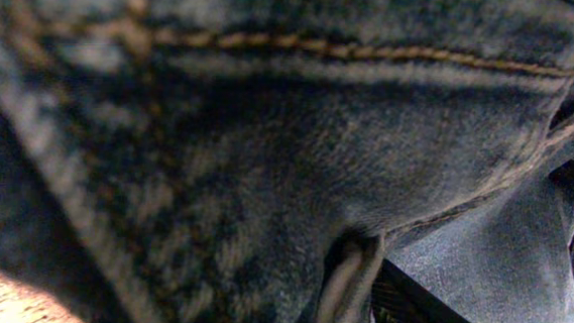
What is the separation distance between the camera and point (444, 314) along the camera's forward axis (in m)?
0.06

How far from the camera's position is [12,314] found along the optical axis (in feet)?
0.24

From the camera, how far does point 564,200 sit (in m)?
0.16

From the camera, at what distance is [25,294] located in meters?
0.07

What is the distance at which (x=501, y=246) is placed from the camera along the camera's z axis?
141 millimetres

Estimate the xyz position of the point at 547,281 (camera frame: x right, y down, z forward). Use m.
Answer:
(0.119, 0.055, 0.150)

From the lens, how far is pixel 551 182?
0.16 metres

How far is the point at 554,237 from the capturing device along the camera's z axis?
0.15 meters

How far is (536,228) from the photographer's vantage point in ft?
0.49

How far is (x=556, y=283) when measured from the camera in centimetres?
15.3

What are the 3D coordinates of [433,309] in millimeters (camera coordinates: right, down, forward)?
(29, 29, 64)
